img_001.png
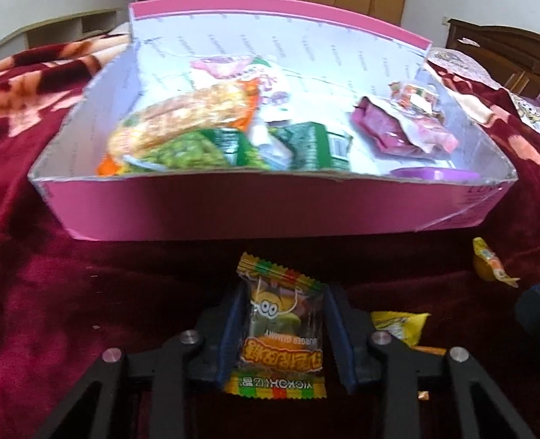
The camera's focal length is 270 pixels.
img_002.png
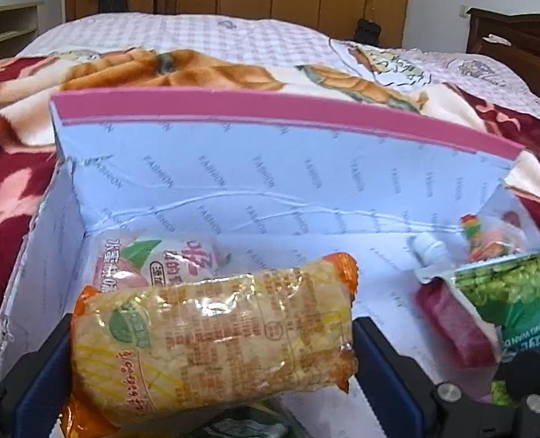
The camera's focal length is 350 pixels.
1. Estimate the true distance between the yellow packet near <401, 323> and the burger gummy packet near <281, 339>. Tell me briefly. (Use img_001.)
Looks like 5.8 cm.
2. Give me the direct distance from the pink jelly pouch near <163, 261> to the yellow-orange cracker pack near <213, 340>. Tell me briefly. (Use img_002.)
About 5.6 cm.
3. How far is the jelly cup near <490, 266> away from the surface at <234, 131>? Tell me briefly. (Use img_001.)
Around 17.6 cm, point to point.
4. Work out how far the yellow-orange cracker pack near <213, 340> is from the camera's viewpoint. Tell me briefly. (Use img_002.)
Around 9.2 cm.
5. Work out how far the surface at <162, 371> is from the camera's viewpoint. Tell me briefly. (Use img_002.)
8.5 cm or so.
